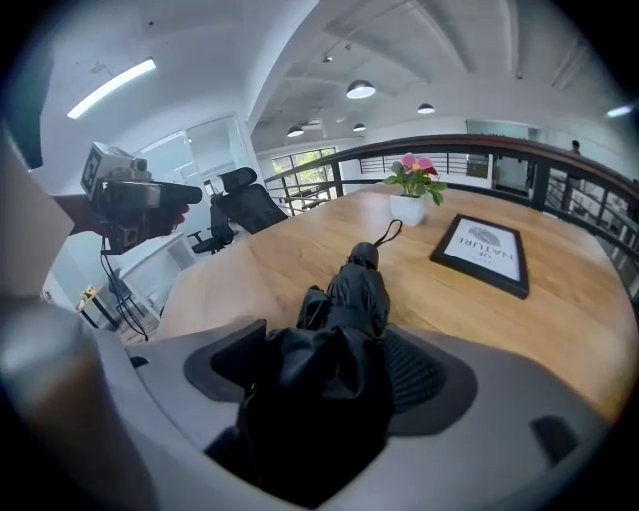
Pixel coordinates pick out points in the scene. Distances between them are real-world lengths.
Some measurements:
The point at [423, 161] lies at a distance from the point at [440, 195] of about 7.1cm.
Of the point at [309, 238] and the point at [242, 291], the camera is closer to the point at [242, 291].
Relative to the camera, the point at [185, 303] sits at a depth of 24.8cm.
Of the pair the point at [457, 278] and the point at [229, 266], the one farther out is the point at [229, 266].
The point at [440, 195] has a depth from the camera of 23.1cm.
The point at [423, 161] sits 21.7cm from the camera.
